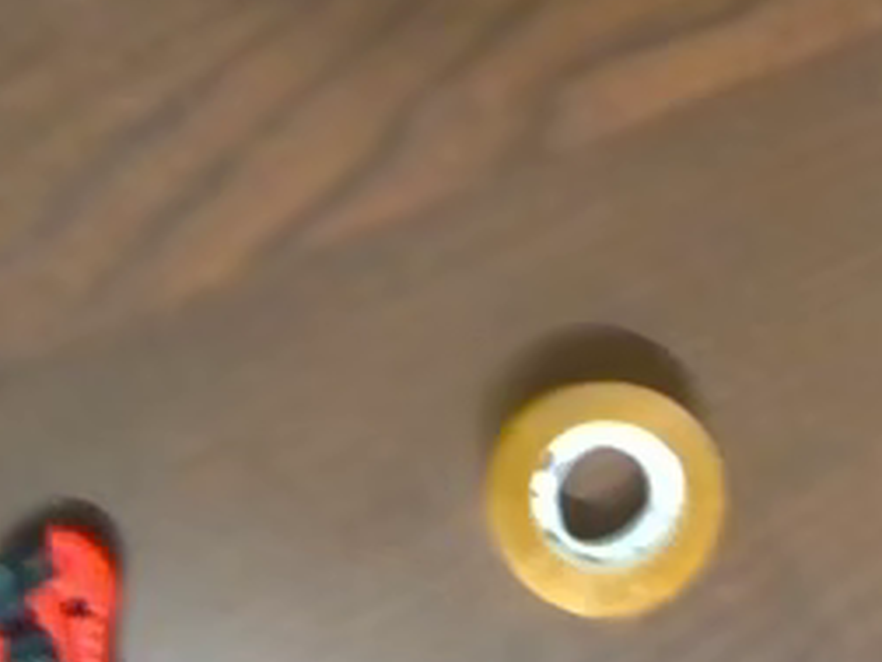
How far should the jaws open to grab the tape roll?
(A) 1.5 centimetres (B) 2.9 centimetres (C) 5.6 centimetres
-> C
